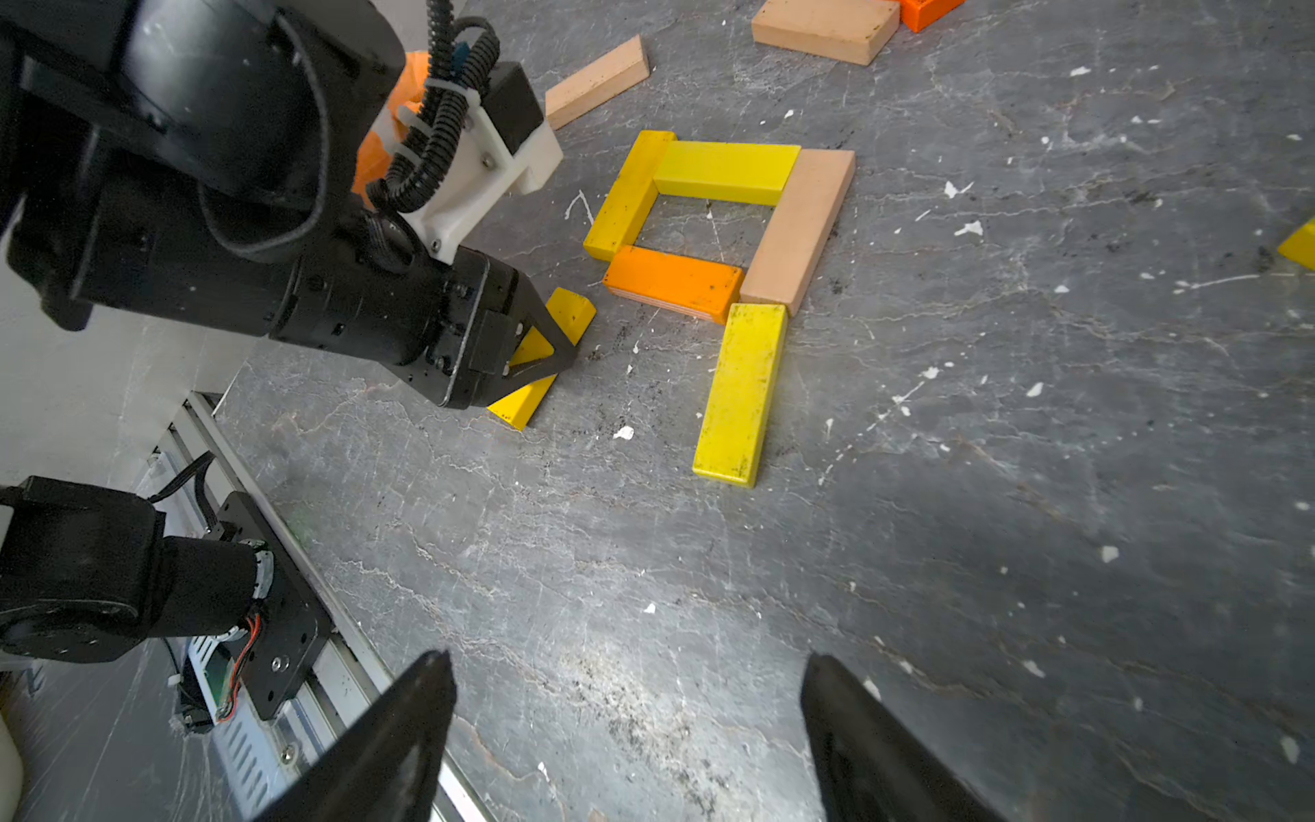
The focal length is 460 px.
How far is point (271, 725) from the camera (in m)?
0.313
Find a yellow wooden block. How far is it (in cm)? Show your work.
Pixel: (737, 172)
Edge pixels: (725, 200), (728, 143)
Apparent size = √((728 − 725)² + (200 − 143)²) = 57 px
Actual size ≈ 3.5 cm
Distance from the camera = focal length × actual size / apparent size = 460 × 3.5 / 57 = 28.2 cm
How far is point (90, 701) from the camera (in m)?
0.419
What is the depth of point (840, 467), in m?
0.216
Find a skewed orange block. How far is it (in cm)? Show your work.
Pixel: (691, 286)
Edge pixels: (665, 307), (679, 255)
Apparent size = √((679 − 665)² + (307 − 255)²) = 54 px
Actual size ≈ 3.3 cm
Distance from the camera = focal length × actual size / apparent size = 460 × 3.3 / 54 = 28.1 cm
